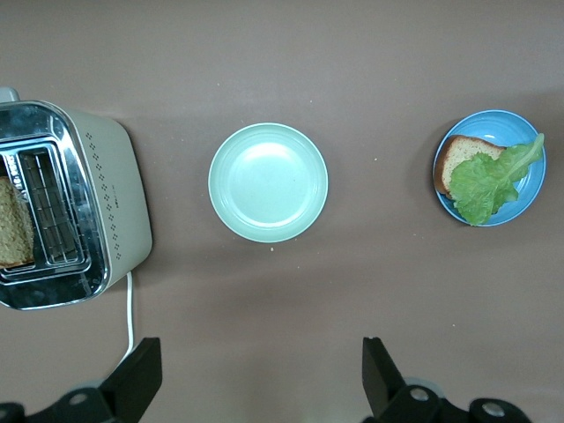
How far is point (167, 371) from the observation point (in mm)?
637

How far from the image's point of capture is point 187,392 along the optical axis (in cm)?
64.5

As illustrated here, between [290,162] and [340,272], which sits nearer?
[290,162]

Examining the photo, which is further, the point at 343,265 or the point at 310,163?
the point at 343,265

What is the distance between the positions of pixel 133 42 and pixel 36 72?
0.537 ft

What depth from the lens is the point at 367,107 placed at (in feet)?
1.895

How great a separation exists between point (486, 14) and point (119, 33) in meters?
0.602

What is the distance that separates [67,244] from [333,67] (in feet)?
1.552

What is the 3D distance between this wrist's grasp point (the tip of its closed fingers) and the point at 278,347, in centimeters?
51.0

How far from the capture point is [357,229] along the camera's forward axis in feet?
2.000

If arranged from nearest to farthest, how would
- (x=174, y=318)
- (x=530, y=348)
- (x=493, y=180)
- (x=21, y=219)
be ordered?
(x=21, y=219) < (x=493, y=180) < (x=174, y=318) < (x=530, y=348)

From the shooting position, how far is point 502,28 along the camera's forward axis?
56.7 cm

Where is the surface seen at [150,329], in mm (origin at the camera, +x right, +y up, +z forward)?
(-247, -209, 622)

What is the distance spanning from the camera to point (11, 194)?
0.408m

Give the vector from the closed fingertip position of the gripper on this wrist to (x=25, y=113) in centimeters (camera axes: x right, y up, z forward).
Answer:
(-28.3, 17.8, 21.8)

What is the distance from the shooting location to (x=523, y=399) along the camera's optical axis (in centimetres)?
67.9

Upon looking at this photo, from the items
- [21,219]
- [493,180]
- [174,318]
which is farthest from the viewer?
[174,318]

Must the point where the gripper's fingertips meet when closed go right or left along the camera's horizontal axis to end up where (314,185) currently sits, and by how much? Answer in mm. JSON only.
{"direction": "right", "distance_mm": 60}

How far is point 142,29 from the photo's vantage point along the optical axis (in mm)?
542

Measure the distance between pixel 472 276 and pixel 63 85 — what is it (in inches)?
30.98

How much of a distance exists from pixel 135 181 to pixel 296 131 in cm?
27.0

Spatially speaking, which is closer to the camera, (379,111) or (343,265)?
(379,111)

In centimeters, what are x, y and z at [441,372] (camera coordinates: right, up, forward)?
(30.5, -30.7, 66.2)

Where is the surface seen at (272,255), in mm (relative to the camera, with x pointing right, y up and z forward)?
(-22, -71, 611)

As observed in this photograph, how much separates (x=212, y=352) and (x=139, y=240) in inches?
10.24

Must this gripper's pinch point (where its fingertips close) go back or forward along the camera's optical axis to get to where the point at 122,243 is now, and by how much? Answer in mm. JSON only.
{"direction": "forward", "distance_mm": 301}

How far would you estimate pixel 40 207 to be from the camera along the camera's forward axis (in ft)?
1.345
